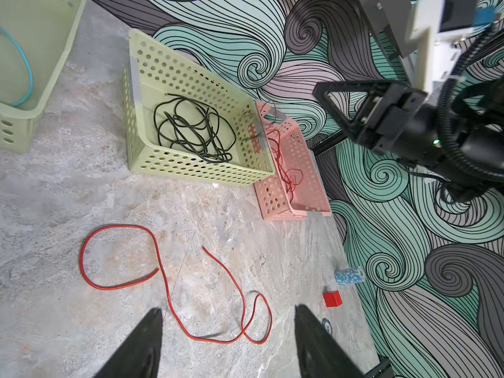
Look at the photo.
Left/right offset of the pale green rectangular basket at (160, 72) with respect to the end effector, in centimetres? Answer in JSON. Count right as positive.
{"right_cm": -13}

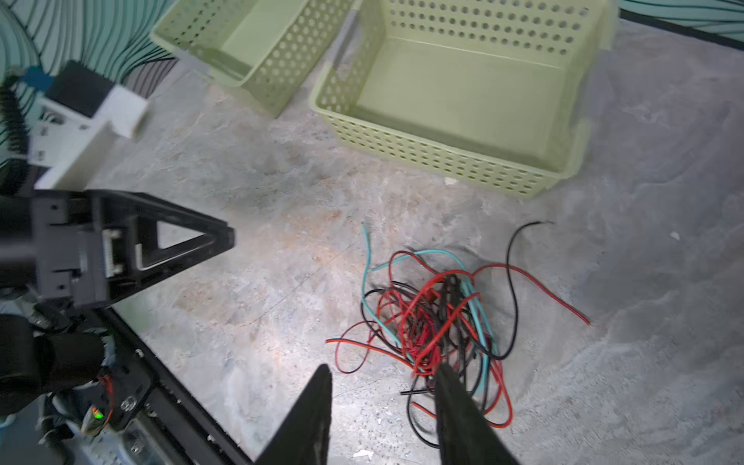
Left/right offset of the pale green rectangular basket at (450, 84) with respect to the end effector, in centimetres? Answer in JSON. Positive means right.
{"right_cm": 10}

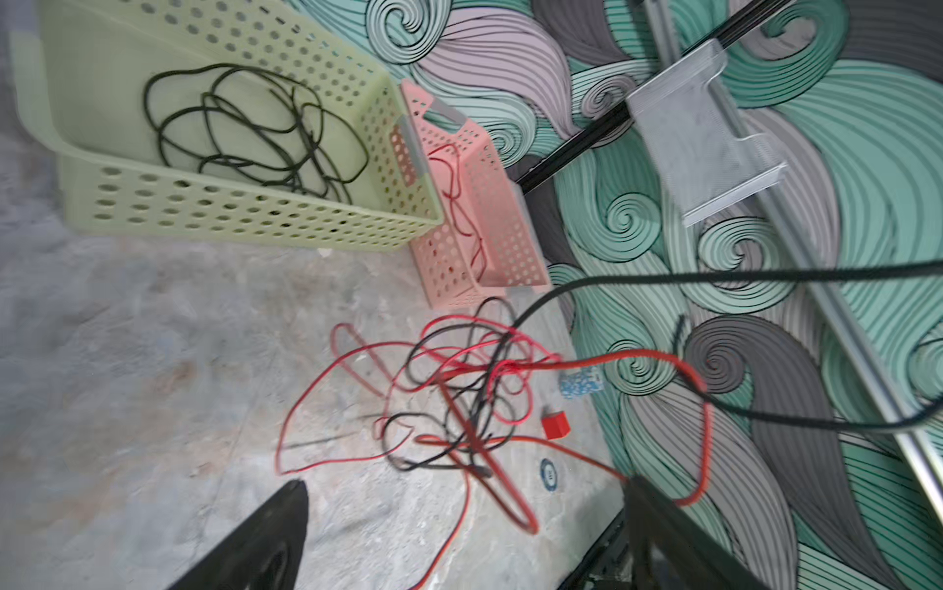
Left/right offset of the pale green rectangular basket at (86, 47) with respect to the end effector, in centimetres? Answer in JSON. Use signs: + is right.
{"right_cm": -29}

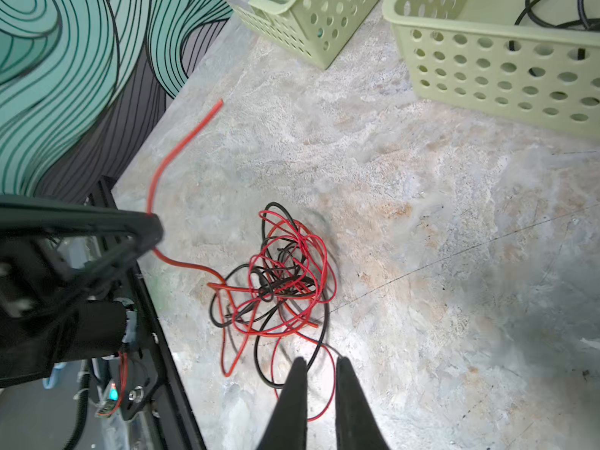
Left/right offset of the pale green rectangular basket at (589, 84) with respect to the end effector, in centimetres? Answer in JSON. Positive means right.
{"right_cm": 15}

